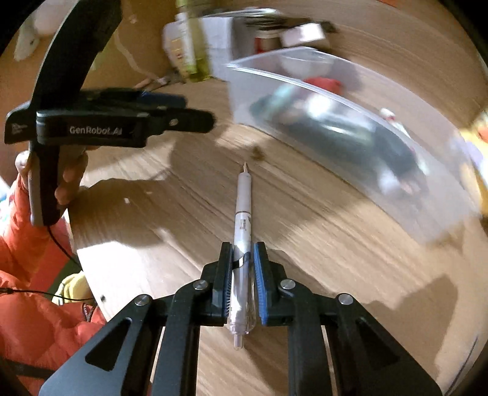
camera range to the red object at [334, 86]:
20 centimeters
